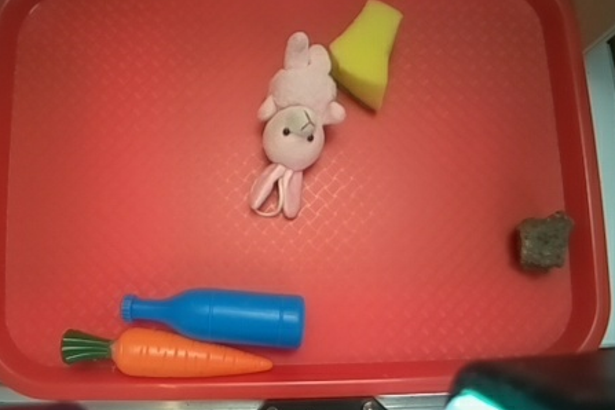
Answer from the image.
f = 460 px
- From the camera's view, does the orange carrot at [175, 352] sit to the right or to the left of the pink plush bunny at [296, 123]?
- left
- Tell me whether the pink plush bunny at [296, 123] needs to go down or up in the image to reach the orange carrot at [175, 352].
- down
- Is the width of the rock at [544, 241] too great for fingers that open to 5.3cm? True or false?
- false
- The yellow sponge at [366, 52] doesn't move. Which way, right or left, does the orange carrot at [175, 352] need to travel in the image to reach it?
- right
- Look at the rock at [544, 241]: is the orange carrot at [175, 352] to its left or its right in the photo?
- left
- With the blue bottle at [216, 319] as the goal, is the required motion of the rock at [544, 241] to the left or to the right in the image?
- left
